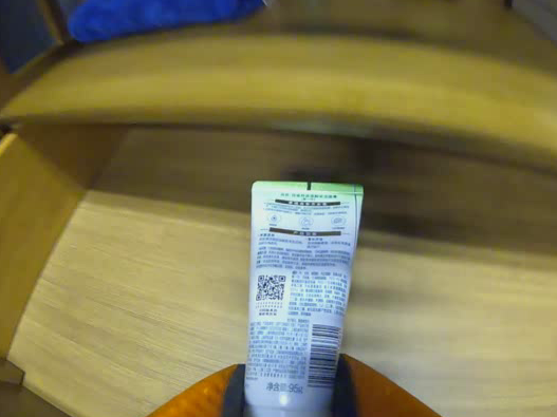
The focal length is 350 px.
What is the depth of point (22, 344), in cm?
20.4
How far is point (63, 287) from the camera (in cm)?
23.0
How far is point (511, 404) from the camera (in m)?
0.16
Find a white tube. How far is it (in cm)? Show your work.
Location: (301, 303)
Edges: (249, 320), (343, 325)
Apparent size = √((343 − 249)² + (325 − 320)²) = 94 px
True size ≈ 3.6 cm
Depth = focal length × true size ÷ apparent size = 350 × 3.6 ÷ 94 = 13.4 cm
